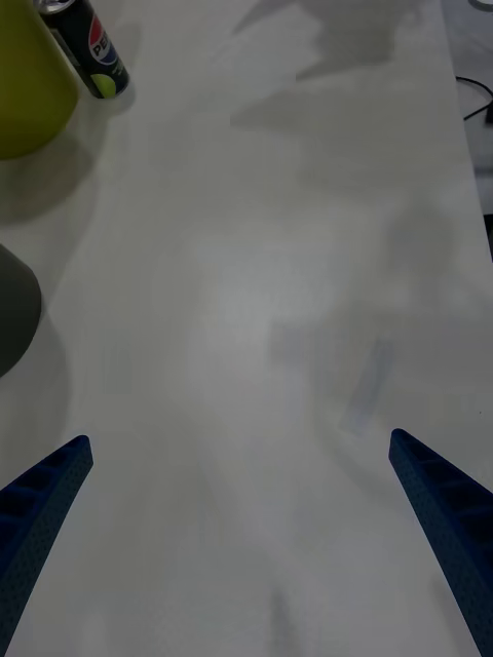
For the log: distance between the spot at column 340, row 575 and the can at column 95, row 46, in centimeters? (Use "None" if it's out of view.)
55.7 cm.

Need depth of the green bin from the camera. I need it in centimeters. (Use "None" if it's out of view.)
43.0 cm.

